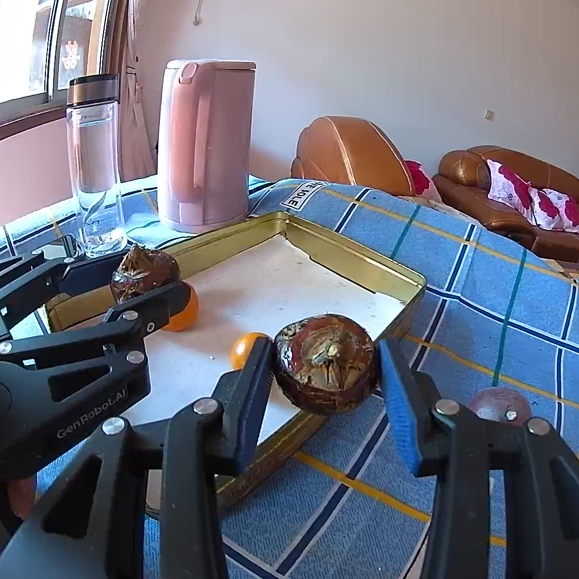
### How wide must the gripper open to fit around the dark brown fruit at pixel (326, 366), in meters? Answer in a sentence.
The dark brown fruit at pixel (326, 366) is roughly 0.036 m across.

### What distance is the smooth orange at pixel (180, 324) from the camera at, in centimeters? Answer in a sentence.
Relative to the camera, the smooth orange at pixel (180, 324) sits at a depth of 22.9 cm.

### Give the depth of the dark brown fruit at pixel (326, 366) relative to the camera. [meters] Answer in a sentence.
The distance between the lens and the dark brown fruit at pixel (326, 366) is 0.101 m.

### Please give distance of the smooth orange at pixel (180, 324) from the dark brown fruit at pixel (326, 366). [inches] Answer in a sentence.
Measured point to point, the smooth orange at pixel (180, 324) and the dark brown fruit at pixel (326, 366) are 6.8 in apart.

